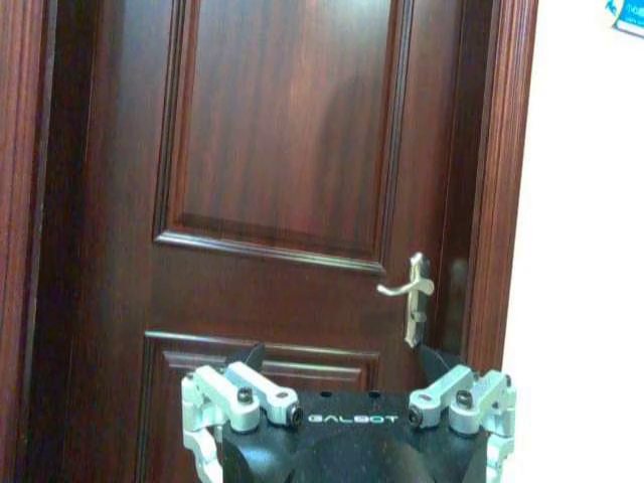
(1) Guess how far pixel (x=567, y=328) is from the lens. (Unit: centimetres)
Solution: It's 58.8cm away.
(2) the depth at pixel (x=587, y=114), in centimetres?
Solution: Looks like 59.1cm.
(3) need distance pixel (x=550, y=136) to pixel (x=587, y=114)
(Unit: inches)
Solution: 3.1in or so.
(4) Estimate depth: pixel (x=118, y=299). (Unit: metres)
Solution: Depth: 0.535m.
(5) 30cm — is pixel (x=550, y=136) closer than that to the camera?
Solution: no
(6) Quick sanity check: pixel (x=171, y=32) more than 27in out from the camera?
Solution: no
